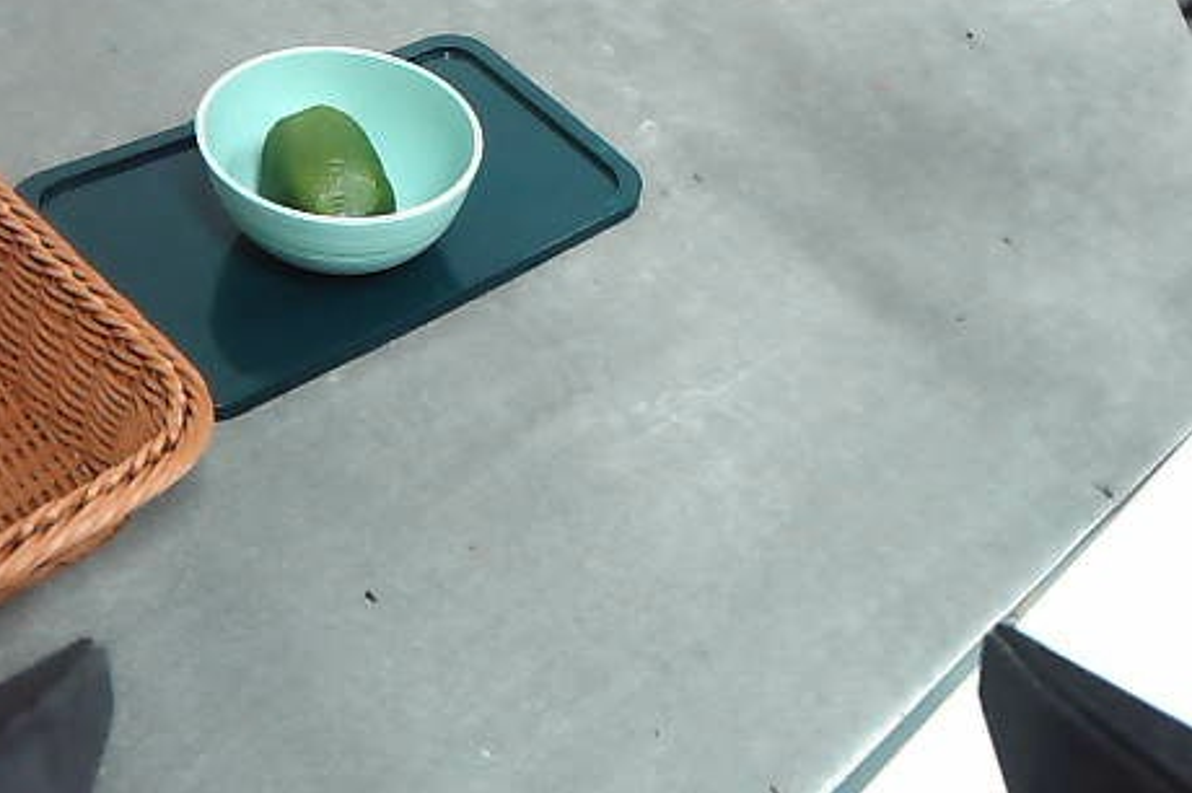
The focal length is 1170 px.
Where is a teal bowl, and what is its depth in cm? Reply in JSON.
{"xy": [418, 123], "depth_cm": 55.2}
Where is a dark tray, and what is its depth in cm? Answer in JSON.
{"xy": [257, 322], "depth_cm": 50.4}
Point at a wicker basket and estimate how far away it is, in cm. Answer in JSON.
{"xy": [22, 413], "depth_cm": 44.7}
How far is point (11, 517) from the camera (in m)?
0.42
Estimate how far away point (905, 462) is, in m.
0.51
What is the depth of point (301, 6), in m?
0.67
